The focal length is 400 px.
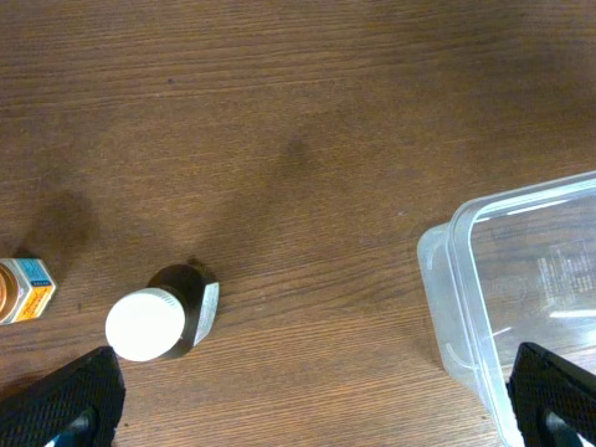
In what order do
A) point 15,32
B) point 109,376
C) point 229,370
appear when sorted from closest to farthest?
point 109,376, point 229,370, point 15,32

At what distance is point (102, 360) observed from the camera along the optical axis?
0.295 feet

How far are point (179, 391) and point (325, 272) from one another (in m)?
0.13

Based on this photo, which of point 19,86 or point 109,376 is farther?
point 19,86

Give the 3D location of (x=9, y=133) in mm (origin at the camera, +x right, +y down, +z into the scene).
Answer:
(-206, -64, 298)

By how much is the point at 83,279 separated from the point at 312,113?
20.2 cm

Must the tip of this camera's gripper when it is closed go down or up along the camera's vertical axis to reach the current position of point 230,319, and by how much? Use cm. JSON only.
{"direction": "down", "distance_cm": 3.4}

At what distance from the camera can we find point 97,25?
30.8 centimetres

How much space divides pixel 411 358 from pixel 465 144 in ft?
0.55

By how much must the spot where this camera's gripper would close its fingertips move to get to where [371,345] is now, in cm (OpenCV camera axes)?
(4.9, 5.4, 19.2)

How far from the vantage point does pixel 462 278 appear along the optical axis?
19.7cm

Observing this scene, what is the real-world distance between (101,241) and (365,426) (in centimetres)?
22.8

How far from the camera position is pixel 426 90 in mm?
309

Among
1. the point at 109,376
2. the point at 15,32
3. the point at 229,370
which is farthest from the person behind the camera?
the point at 15,32

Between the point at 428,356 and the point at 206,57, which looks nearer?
the point at 428,356

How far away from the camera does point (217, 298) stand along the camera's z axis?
28.7 cm

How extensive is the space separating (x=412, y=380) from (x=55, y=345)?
25.0 centimetres

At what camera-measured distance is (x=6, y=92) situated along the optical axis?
301 millimetres

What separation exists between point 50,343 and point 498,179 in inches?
13.56

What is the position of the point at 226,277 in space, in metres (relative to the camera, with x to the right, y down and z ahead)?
(-0.050, 0.038, 0.290)

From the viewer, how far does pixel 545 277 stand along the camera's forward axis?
0.29 m

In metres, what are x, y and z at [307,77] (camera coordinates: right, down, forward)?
(0.008, -0.111, 0.308)

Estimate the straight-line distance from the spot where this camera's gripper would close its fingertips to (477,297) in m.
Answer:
0.13

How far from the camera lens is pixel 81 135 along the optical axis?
29.9 cm

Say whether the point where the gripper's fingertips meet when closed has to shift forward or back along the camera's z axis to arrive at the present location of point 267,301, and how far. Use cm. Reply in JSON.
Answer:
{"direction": "forward", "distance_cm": 19.4}

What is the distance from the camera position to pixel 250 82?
0.31 metres

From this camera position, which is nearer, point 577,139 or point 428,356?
point 428,356
